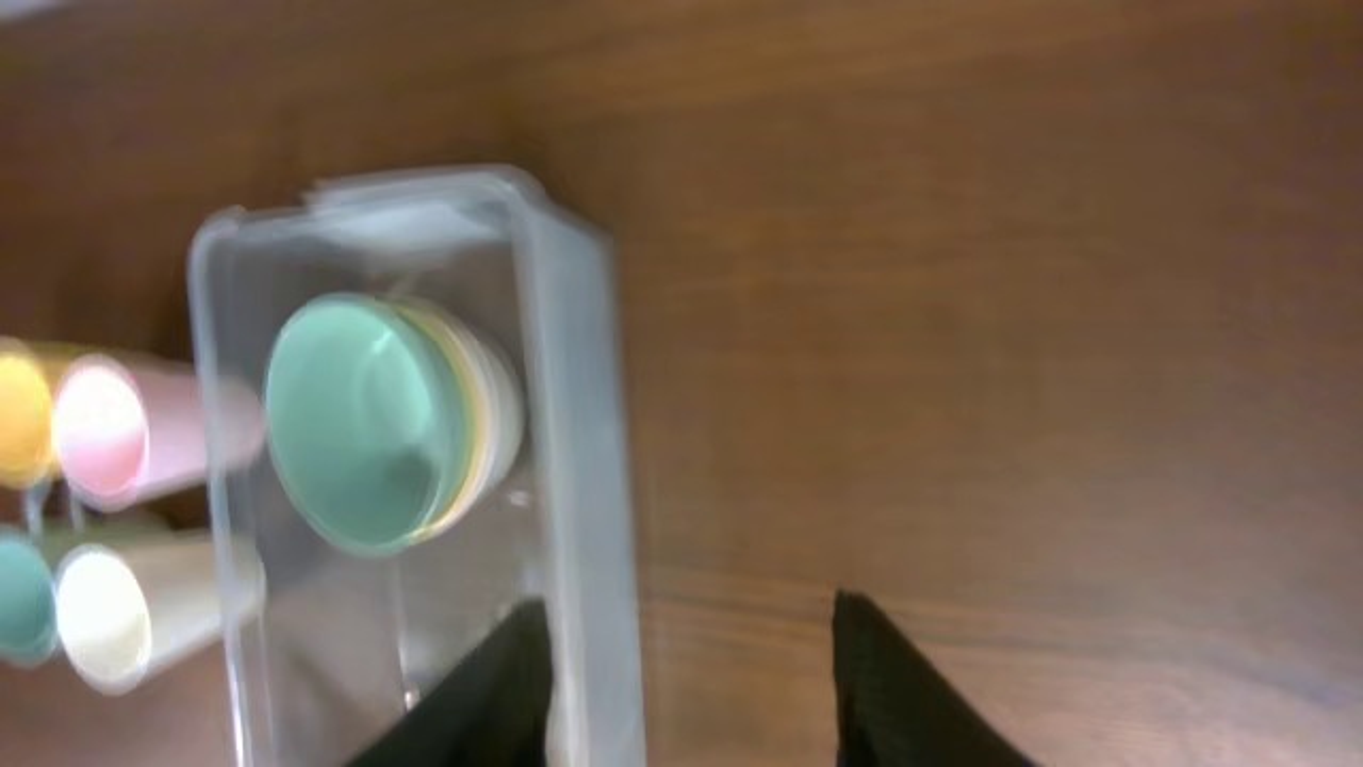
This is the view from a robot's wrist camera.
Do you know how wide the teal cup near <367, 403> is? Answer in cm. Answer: 12.0cm.
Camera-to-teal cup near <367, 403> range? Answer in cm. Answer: 38.5cm.
